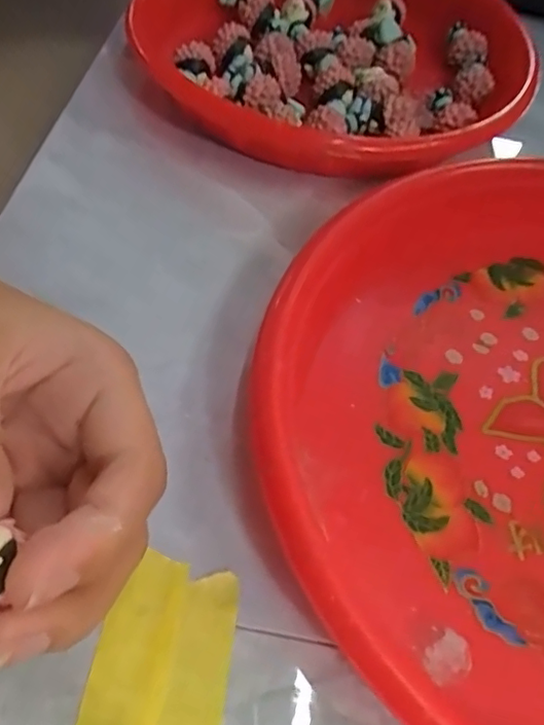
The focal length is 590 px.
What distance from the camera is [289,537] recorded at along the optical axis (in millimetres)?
147

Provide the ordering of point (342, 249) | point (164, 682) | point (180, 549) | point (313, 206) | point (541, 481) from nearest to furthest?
point (164, 682) → point (180, 549) → point (541, 481) → point (342, 249) → point (313, 206)

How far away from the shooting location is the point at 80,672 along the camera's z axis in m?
0.147

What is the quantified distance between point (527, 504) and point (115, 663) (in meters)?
0.131

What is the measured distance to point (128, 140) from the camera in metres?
0.280

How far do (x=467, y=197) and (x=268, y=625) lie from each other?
177mm

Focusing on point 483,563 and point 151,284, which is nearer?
point 483,563

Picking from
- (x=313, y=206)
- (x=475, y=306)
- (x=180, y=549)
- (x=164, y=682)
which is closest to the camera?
(x=164, y=682)

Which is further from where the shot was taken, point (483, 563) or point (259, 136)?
point (259, 136)

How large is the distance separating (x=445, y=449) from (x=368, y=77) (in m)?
0.192

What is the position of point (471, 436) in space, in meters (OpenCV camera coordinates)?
(0.066, 0.025, 0.199)

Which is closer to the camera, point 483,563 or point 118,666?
point 118,666

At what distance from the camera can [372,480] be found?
0.612 feet

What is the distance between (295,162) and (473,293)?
97mm

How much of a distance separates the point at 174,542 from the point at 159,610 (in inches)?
0.76

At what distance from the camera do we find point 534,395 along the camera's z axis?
0.700 feet

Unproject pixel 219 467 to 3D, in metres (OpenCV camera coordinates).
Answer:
(-0.017, 0.033, 0.186)

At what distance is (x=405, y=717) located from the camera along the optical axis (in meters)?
0.127

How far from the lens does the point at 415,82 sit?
0.327m

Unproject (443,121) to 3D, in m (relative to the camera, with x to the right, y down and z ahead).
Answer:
(0.079, -0.110, 0.285)

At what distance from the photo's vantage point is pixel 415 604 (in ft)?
0.537

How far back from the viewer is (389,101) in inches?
11.23

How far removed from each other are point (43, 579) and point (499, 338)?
0.186m
